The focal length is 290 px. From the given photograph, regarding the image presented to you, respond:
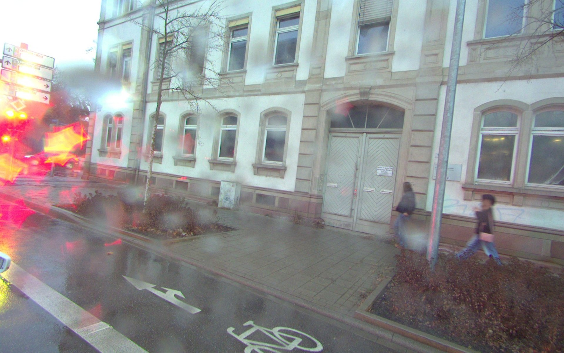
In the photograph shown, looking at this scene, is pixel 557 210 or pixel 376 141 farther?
pixel 376 141

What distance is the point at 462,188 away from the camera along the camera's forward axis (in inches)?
303

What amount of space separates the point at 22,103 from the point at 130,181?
5651mm

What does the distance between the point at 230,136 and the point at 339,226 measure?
5.61 m

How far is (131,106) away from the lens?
617 inches

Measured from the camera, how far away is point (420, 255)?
16.9ft

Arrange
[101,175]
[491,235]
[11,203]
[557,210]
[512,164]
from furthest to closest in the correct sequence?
[101,175] → [11,203] → [512,164] → [557,210] → [491,235]

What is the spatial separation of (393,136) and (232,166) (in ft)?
20.3

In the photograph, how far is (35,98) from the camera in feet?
44.8

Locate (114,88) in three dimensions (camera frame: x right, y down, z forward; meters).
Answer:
(-9.58, -5.21, 16.46)

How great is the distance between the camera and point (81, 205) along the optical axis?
789 centimetres

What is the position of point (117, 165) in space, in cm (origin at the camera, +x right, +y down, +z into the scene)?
(-924, -102, 1613)

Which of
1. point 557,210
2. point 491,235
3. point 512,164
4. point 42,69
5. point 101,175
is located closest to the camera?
point 491,235

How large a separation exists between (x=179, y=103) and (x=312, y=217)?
8.59 meters

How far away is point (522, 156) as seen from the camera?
7.07 meters

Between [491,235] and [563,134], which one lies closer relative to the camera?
[491,235]

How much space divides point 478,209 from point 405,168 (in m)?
2.39

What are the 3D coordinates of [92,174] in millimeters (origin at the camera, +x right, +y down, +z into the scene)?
(-11483, -557, 17426)

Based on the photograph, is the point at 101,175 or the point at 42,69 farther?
the point at 101,175

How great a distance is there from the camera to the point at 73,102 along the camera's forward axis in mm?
14653

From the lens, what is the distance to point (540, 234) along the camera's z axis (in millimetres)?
6767

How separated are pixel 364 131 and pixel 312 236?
392 centimetres

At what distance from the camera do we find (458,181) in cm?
775
